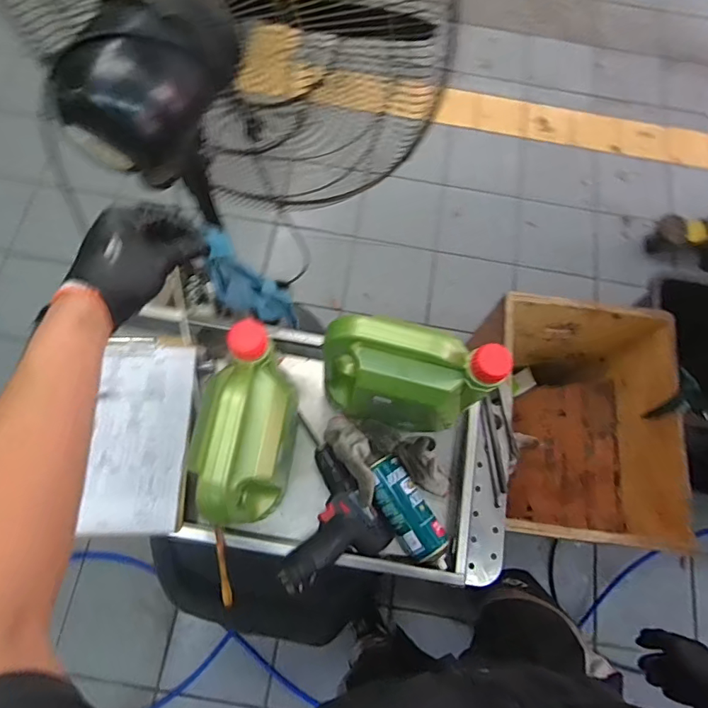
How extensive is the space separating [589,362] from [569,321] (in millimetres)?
184

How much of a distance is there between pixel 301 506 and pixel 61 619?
1069mm

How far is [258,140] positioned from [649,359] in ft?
3.310

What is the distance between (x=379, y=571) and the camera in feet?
2.351

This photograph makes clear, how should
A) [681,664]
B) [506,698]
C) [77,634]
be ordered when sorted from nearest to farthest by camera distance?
[506,698]
[681,664]
[77,634]

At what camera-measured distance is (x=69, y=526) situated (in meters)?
0.362

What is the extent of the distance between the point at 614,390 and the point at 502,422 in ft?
1.932

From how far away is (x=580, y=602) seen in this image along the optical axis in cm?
149.3

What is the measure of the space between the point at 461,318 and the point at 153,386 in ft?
4.453

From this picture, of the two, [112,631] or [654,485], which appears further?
[112,631]

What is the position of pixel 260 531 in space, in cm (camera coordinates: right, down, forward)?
(-15.1, 28.5, 76.4)

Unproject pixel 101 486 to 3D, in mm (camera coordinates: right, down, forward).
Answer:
(-384, 201, 724)

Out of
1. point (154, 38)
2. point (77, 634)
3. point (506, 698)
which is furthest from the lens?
point (77, 634)

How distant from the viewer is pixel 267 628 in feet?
3.217

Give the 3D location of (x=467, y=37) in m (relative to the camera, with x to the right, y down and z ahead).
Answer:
(0.540, -1.504, 2.258)

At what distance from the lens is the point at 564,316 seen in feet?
3.934

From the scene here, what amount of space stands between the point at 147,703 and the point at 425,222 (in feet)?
6.184

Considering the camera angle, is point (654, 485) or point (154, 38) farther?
point (654, 485)

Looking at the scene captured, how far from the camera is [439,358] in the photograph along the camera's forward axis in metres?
0.555

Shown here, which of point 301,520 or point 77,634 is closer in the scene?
point 301,520

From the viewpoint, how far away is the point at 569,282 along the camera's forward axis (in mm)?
1879

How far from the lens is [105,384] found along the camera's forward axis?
771 mm

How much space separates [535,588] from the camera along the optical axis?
917 millimetres
